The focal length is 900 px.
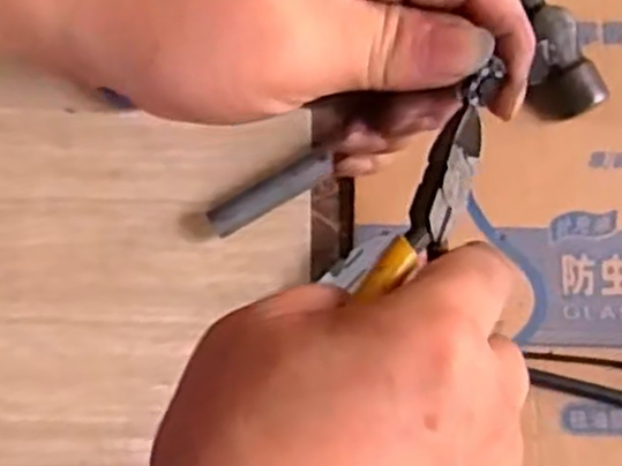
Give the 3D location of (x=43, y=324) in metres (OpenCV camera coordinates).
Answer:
(-0.219, 0.075, 0.729)

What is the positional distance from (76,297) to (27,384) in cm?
8.1

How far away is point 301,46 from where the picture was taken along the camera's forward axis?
0.236 meters

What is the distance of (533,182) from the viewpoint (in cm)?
73.4

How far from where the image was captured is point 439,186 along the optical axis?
0.811 ft

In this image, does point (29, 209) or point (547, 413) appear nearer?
point (547, 413)

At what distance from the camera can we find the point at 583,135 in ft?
2.447

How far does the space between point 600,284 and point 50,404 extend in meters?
0.450

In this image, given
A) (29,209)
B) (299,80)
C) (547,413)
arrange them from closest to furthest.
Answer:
(299,80) → (547,413) → (29,209)

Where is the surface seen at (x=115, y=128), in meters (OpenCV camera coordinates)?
(-0.165, -0.088, 0.762)

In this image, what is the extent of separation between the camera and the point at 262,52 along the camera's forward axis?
23.5 centimetres

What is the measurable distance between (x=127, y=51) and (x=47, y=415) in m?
0.534

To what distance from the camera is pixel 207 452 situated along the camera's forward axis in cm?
20.0

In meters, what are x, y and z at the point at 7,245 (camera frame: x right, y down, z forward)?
(-0.251, 0.010, 0.739)

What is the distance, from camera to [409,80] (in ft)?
0.830

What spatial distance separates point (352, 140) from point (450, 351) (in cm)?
8.8

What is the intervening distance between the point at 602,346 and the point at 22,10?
560 mm

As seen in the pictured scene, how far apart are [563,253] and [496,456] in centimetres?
53.2

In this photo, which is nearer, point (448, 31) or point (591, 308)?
point (448, 31)

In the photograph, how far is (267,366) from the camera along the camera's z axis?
0.206 metres

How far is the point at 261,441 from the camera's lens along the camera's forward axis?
0.648ft

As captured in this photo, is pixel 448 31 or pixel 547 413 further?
pixel 547 413

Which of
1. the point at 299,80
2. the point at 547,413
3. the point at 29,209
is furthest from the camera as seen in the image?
the point at 29,209
